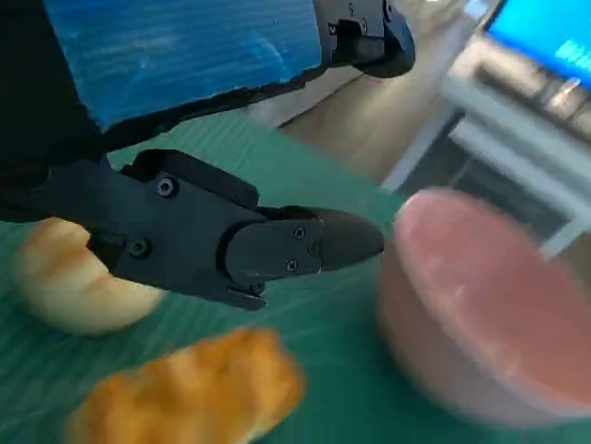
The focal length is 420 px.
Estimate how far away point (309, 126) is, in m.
1.829
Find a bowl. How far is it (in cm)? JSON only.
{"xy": [494, 316], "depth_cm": 37.5}
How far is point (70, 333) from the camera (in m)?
0.225
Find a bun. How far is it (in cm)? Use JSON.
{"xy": [66, 279], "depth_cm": 21.1}
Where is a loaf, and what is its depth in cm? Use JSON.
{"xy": [189, 390], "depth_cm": 19.3}
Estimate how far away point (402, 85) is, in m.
2.739
